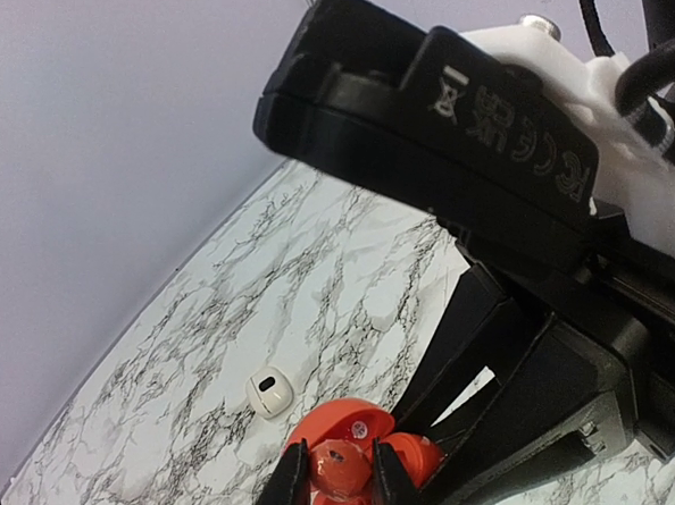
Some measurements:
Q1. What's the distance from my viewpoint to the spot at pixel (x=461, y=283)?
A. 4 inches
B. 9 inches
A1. A.

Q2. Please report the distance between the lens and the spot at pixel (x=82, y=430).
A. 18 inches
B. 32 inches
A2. A.

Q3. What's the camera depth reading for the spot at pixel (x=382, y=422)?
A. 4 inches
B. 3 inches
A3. A.

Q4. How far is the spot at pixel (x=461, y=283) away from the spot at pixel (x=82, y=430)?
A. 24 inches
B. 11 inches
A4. A.

